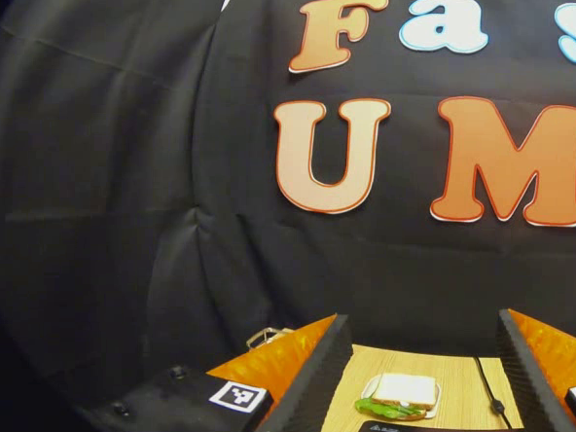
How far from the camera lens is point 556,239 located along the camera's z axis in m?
0.471

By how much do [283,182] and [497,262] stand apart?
0.562 metres

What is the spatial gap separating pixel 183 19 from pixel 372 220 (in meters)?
0.845

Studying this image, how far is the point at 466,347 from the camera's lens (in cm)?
62.4

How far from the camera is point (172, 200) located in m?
0.793

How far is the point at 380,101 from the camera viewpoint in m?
0.637

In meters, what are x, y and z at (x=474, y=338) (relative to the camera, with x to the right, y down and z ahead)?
(0.411, 0.361, 0.609)

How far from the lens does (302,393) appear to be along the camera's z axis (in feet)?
0.294

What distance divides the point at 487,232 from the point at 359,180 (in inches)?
12.55

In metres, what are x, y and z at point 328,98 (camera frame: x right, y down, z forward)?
(0.085, -0.325, 0.715)

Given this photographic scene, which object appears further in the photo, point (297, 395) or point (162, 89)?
point (162, 89)

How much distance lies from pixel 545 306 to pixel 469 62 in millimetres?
674

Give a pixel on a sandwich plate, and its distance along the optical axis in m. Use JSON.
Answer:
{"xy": [404, 393], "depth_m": 0.446}

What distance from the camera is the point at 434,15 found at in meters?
0.546

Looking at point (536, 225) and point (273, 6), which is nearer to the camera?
point (536, 225)

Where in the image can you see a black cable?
(494, 402)

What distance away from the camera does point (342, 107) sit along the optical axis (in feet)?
2.265

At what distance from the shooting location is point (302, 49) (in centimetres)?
74.6

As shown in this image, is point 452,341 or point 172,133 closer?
point 452,341
